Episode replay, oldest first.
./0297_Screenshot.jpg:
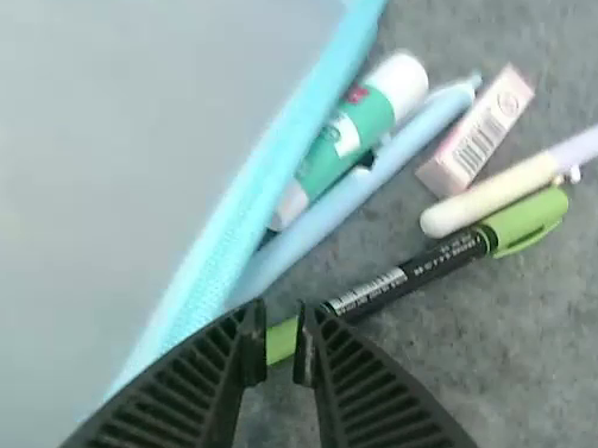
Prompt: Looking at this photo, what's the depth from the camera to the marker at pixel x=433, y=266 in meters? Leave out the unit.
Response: 0.185

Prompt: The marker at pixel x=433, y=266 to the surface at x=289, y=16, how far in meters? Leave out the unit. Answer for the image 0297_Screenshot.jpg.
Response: 0.110

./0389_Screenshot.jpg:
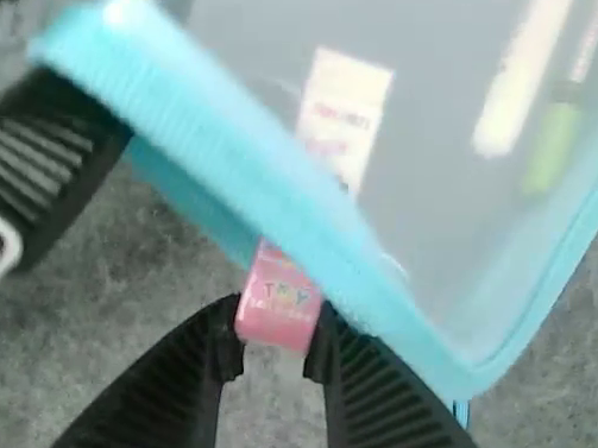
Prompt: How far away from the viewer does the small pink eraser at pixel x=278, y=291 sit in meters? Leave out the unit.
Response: 0.117

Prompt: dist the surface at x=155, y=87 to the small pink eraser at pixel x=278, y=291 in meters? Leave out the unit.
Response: 0.050

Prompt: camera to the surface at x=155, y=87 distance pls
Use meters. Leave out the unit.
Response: 0.088

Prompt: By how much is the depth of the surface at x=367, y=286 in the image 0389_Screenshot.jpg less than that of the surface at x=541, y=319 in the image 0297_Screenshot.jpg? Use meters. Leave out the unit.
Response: 0.083

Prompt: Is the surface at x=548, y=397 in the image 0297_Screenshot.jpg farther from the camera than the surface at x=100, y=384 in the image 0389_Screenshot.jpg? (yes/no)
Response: No

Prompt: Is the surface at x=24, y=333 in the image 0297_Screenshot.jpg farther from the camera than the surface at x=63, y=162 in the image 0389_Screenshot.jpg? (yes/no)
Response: Yes

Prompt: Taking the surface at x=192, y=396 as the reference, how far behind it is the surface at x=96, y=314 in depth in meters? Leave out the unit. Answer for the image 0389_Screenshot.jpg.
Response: 0.124

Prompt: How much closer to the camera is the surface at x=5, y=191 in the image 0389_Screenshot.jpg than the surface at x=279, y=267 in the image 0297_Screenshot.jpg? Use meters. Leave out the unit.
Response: 0.087

